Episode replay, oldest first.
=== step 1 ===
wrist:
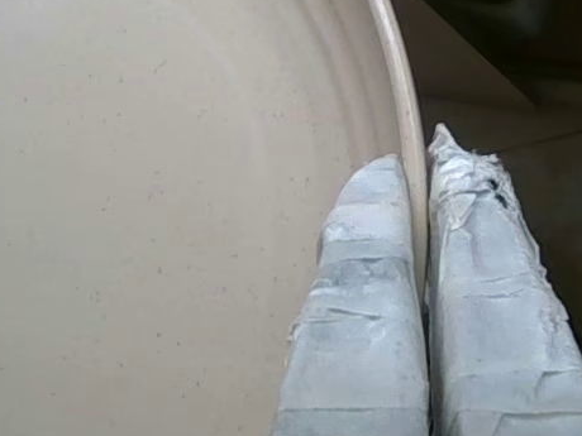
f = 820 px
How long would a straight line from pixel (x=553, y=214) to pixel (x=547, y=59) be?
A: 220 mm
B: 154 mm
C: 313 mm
A
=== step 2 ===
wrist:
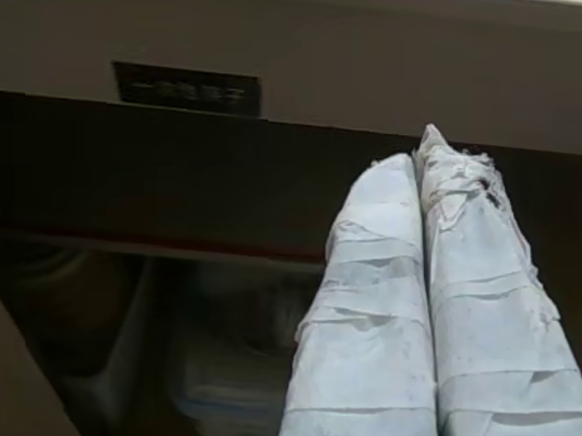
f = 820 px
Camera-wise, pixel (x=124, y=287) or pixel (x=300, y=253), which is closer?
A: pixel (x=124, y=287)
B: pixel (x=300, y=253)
B
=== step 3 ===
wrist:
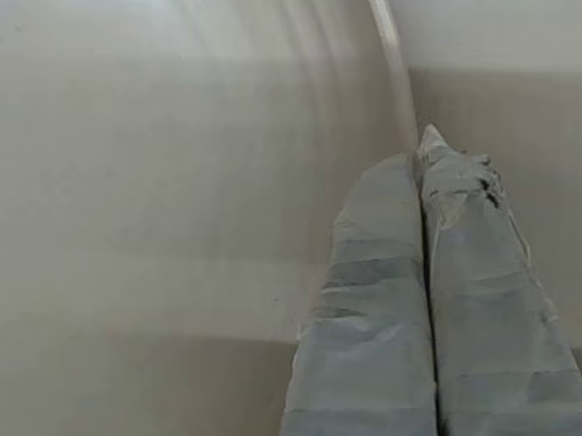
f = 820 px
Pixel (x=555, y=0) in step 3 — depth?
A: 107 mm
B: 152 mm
B
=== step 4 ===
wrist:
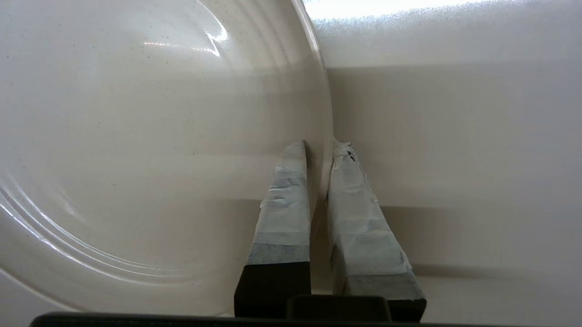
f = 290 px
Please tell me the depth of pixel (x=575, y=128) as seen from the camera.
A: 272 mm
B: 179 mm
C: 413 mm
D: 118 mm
D
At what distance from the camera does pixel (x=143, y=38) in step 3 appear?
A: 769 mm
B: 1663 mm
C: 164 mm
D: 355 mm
C
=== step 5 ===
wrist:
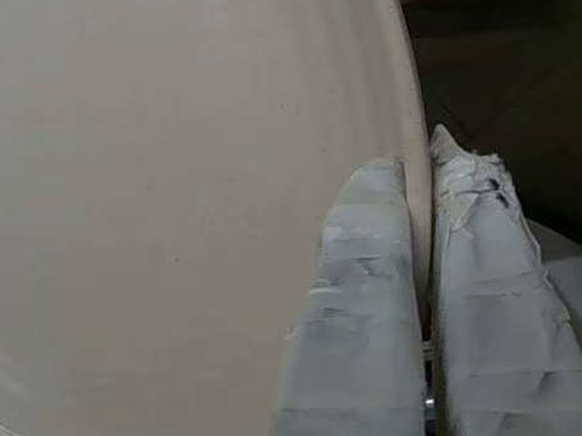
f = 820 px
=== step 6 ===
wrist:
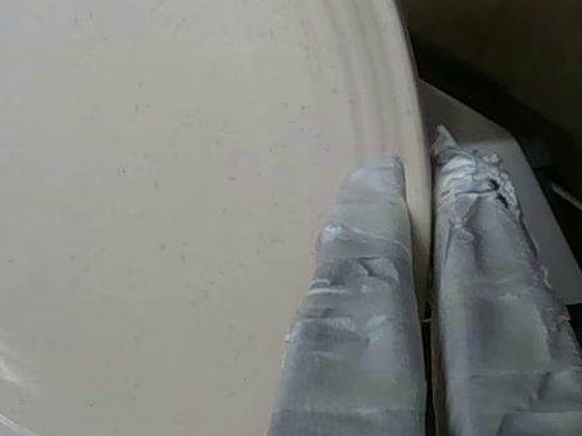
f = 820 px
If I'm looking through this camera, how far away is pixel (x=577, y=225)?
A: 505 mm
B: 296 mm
A
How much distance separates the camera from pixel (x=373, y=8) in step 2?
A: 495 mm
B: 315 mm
B
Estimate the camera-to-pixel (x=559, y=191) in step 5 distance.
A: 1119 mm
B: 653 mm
A
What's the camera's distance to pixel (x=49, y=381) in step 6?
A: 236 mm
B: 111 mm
A
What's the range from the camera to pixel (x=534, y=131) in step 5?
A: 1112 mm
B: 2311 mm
A
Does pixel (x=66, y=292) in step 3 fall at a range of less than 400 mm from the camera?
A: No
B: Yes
B
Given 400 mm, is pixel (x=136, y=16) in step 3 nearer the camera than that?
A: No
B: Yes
B
